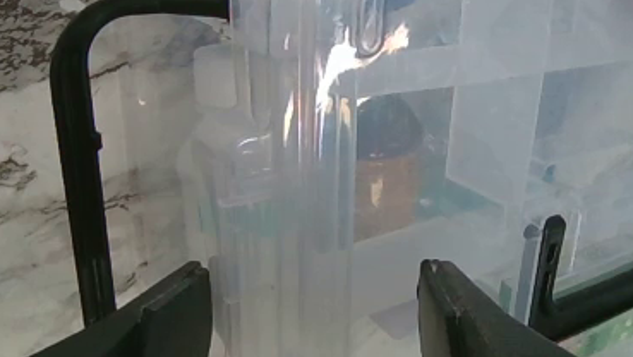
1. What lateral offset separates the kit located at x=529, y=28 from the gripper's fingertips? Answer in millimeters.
46 millimeters right
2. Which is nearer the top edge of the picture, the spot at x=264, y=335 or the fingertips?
the fingertips
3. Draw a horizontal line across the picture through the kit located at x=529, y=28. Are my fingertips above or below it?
below
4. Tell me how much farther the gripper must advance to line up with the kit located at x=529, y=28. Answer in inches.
1.3 inches
